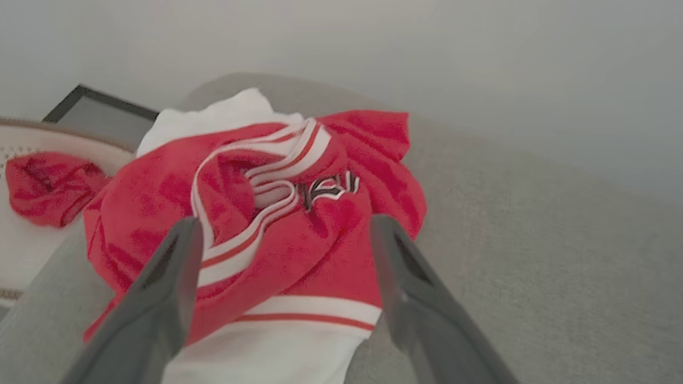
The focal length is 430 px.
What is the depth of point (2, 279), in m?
0.54
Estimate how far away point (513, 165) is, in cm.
35.1
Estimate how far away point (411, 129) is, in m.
0.37
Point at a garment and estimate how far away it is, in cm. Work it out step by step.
Pixel: (55, 180)
Edge pixels: (50, 225), (60, 153)
Span in the image = √((60 - 50)² + (225 - 153)²) = 73 px
Physical span ≈ 10.4 cm
Distance = focal length × physical span / span in the image = 430 × 10.4 / 73 = 61.3 cm
